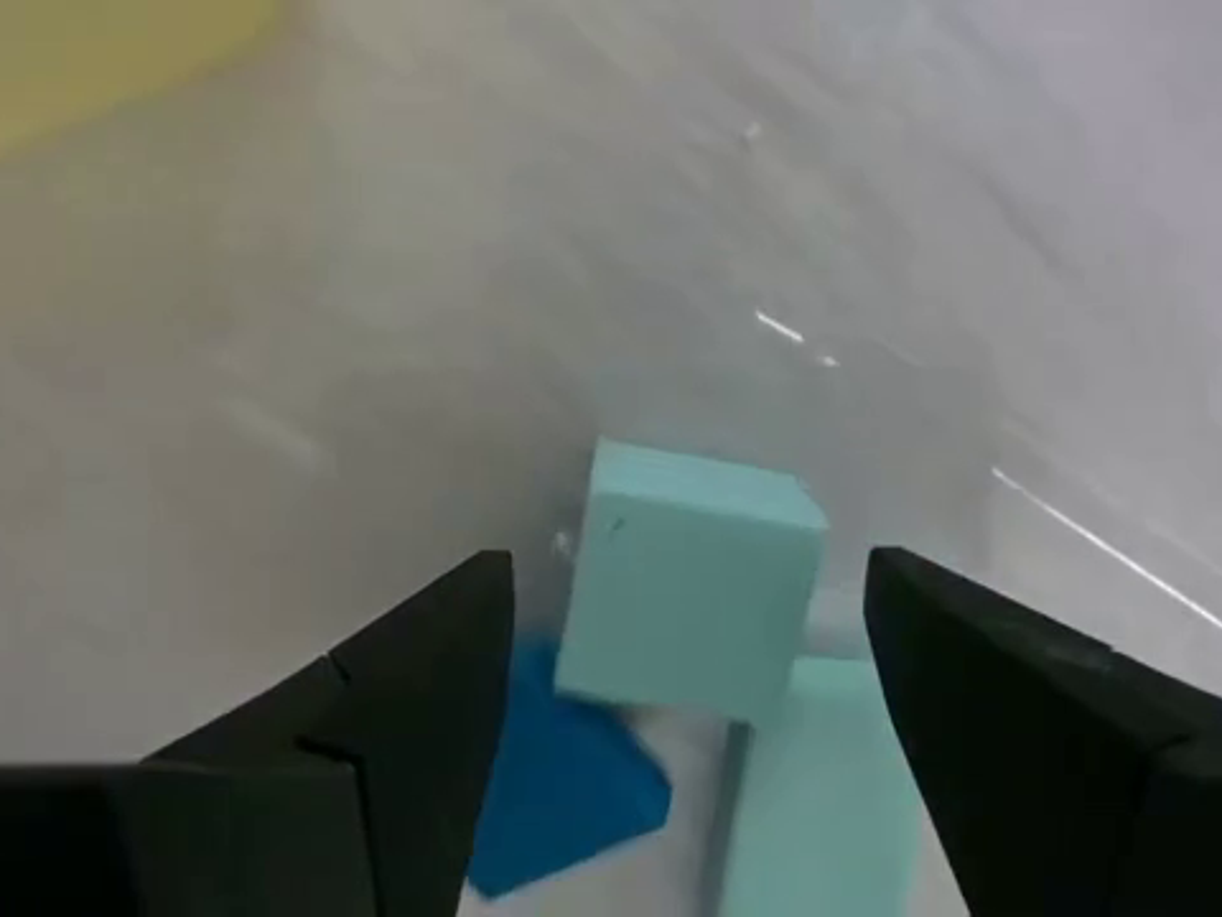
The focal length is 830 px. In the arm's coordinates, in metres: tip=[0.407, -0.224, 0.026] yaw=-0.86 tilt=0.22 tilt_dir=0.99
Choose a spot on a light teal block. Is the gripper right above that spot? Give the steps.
Light teal block: at (688, 599)
Going straight down, the gripper lands at: (711, 591)
Error right in the picture ≈ -0.003 m
Error up in the picture ≈ -0.001 m
Picture right, in the arm's axes = (cos(yaw), sin(yaw)) = (cos(-0.86), sin(-0.86)) = (0.652, -0.758)
Picture up, in the arm's axes = (-sin(yaw), cos(yaw)) = (0.758, 0.652)
Move = error right × picture right + error up × picture up = -0.003 × (0.652, -0.758) + (-0.001) × (0.758, 0.652) = (-0.003, 0.002) m
New position = tip + move = (0.407, -0.224) + (-0.003, 0.002) = (0.404, -0.222) m
Length of the move = √((-0.003)² + 0.002²) = 0.004 m
Lined up (within 0.02 m)? 0.004 < 0.02, so yes
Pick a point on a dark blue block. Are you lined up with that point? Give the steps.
Dark blue block: at (563, 780)
Going straight down, the gripper lands at: (711, 591)
Error right in the picture ≈ -0.022 m
Error up in the picture ≈ -0.031 m
Picture right, in the arm's axes = (cos(yaw), sin(yaw)) = (cos(-0.86), sin(-0.86)) = (0.652, -0.758)
Picture up, in the arm's axes = (-sin(yaw), cos(yaw)) = (0.758, 0.652)
Move = error right × picture right + error up × picture up = -0.022 × (0.652, -0.758) + (-0.031) × (0.758, 0.652) = (-0.038, -0.004) m
New position = tip + move = (0.407, -0.224) + (-0.038, -0.004) = (0.369, -0.228) m
Length of the move = √((-0.038)² + (-0.004)²) = 0.038 m
Lined up (within 0.02 m)? 0.038 ≥ 0.02, so no
